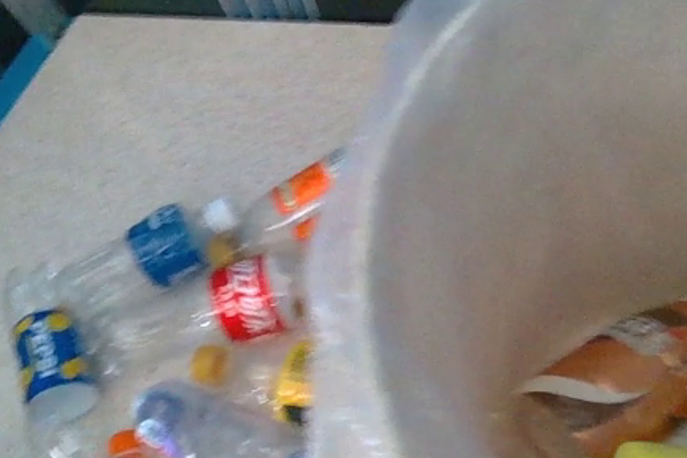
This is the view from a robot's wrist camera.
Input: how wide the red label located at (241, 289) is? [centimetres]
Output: 4.3
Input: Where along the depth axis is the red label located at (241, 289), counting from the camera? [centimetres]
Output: 45.7
